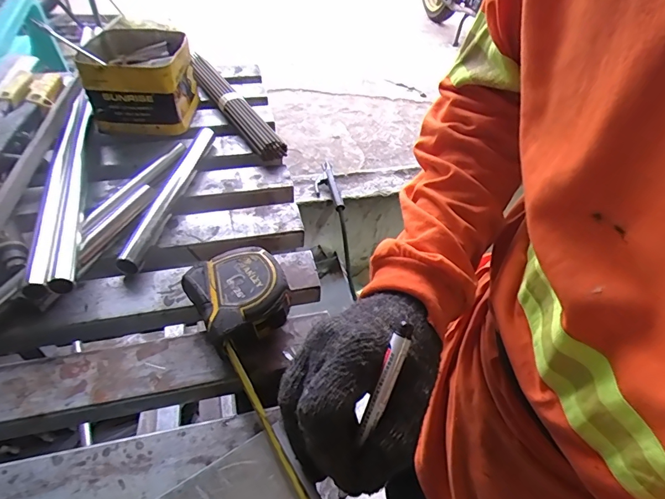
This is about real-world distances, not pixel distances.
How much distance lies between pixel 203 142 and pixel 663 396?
495mm

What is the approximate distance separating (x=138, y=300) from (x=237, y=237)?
4.42 inches

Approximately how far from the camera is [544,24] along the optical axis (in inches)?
9.26

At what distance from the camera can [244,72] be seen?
705 mm

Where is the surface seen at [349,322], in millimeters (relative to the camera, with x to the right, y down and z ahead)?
(11, 47, 273)

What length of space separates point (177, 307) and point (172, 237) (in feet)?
0.290

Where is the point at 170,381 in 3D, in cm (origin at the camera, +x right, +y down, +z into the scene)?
(-12.2, 10.0, 31.7)

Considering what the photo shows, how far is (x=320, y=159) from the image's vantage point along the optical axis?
1.621 meters

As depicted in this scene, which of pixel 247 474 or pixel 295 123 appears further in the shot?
pixel 295 123

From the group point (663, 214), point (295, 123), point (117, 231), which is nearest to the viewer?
point (663, 214)

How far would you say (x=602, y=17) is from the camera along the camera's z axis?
0.627 ft

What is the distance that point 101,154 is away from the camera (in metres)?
0.514

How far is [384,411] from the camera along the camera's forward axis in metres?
0.253

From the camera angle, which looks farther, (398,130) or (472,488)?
(398,130)

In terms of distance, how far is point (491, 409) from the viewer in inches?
13.94

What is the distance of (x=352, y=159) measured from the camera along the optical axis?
163.9 cm

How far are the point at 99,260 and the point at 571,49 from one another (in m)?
0.405

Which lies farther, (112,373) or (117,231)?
(117,231)

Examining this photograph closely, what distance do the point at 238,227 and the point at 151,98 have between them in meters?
0.216

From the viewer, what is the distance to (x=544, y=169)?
0.247 m

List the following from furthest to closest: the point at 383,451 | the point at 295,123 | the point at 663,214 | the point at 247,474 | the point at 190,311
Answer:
the point at 295,123 > the point at 190,311 > the point at 247,474 > the point at 383,451 > the point at 663,214

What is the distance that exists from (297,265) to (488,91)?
8.94 inches

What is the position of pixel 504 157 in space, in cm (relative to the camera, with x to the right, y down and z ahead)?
(13.9, -7.4, 33.8)
